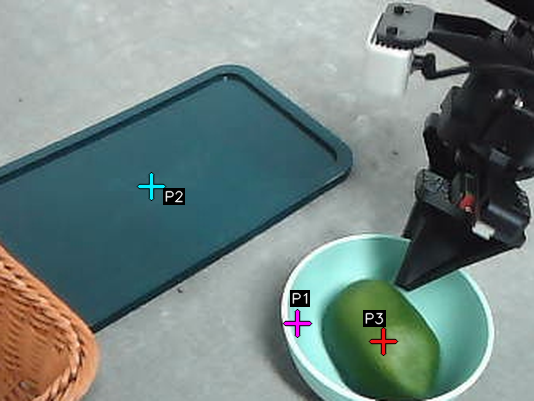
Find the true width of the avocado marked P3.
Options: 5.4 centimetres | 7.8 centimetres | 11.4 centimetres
5.4 centimetres
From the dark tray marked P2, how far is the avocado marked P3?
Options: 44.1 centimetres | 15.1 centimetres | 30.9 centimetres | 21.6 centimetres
21.6 centimetres
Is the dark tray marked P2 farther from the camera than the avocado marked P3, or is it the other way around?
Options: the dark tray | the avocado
the dark tray
